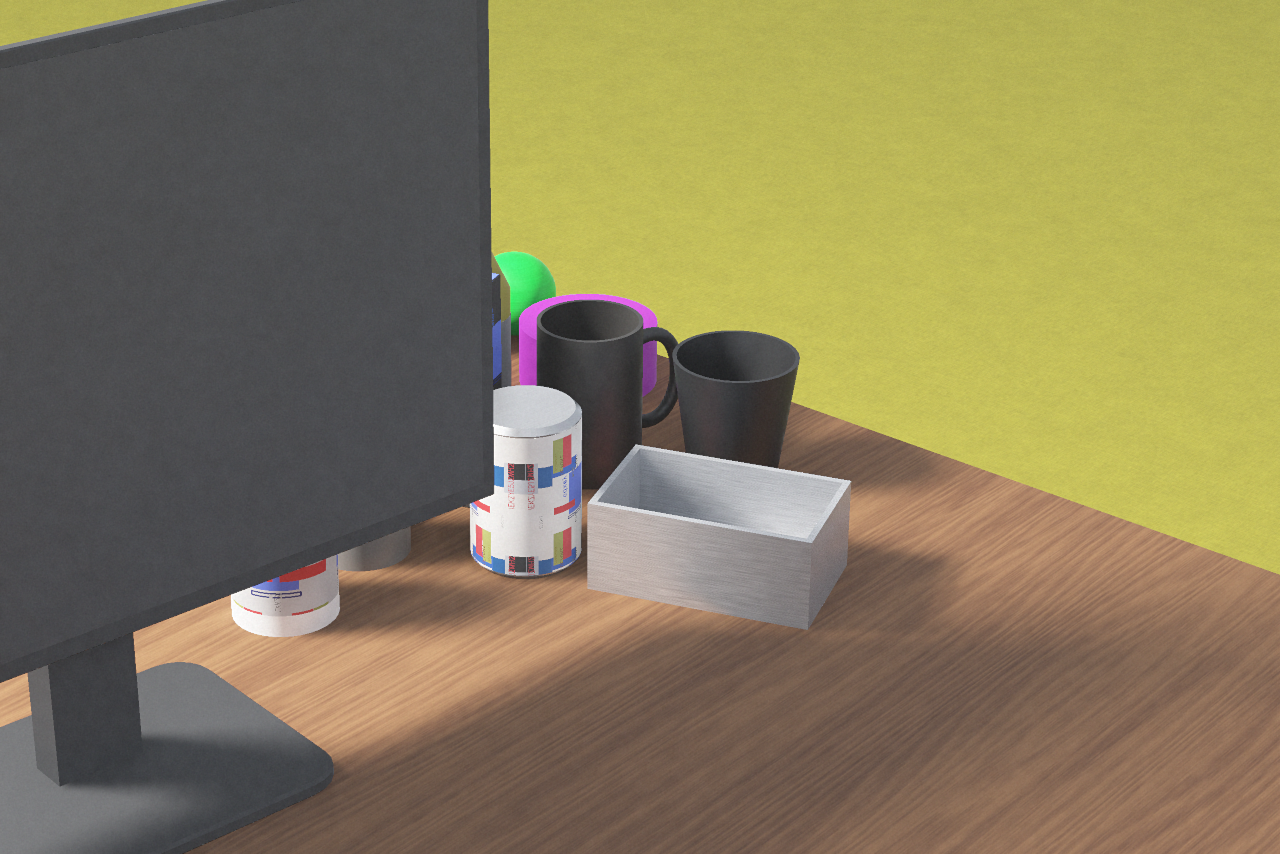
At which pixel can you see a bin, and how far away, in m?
(714,550), 1.712 m

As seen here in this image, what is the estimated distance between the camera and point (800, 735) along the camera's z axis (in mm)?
1601

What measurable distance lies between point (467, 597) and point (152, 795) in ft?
0.974

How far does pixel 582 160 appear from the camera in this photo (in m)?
5.149

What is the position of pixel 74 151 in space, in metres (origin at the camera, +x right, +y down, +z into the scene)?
(-0.290, -0.141, 1.376)

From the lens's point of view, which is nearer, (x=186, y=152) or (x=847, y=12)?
(x=186, y=152)

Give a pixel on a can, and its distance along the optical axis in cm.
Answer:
[531,486], 173.4 cm

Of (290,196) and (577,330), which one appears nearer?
(290,196)

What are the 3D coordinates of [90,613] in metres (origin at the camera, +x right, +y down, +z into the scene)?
(-0.303, 0.103, 1.484)

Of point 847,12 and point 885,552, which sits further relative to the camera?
point 847,12

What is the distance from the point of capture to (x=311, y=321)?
1.520m

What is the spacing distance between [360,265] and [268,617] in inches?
10.87

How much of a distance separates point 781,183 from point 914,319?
0.661 m

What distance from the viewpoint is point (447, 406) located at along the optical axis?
1614mm

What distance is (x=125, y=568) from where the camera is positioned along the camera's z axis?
1490mm

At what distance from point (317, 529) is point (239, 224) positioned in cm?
20.7

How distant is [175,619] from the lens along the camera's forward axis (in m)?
1.715

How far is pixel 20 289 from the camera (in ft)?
4.534

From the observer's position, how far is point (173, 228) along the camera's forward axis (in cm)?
143.4
